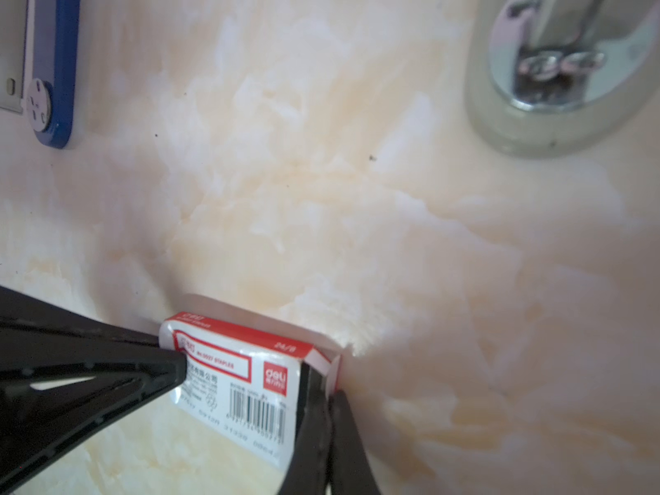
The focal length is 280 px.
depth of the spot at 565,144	7 cm.
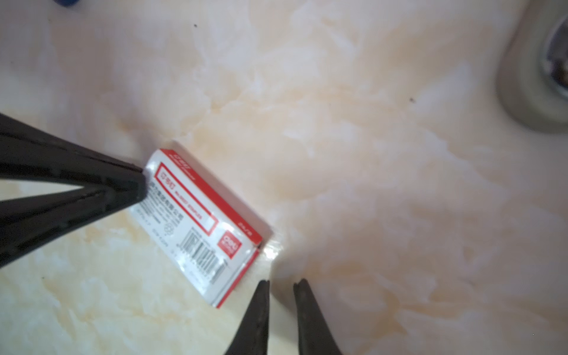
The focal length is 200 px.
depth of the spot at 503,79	7 cm.
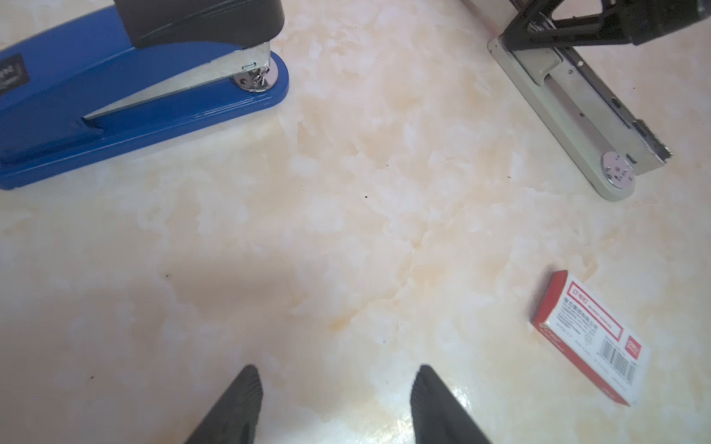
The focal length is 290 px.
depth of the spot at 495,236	20 cm.
